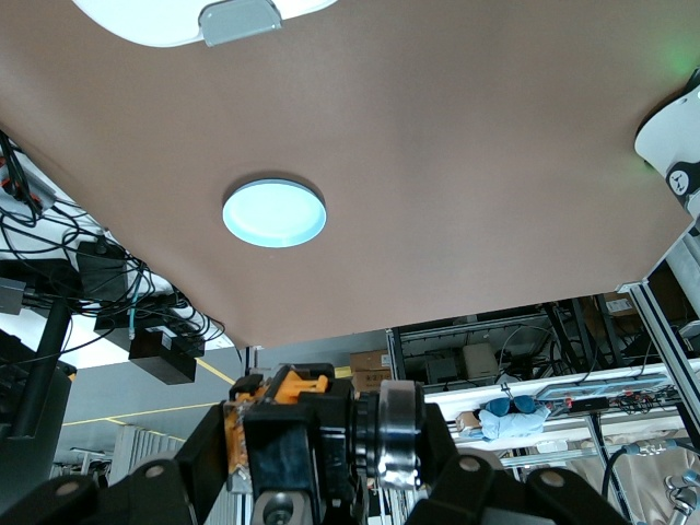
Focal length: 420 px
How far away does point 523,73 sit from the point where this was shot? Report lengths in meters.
0.580 meters.
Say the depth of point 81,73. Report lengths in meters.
0.526 meters.
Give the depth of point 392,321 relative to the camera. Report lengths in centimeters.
126.0 centimeters.
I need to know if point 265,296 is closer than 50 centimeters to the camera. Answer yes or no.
No.
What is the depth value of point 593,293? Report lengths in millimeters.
1227 millimeters.
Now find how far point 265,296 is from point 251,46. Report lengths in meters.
0.657 meters.
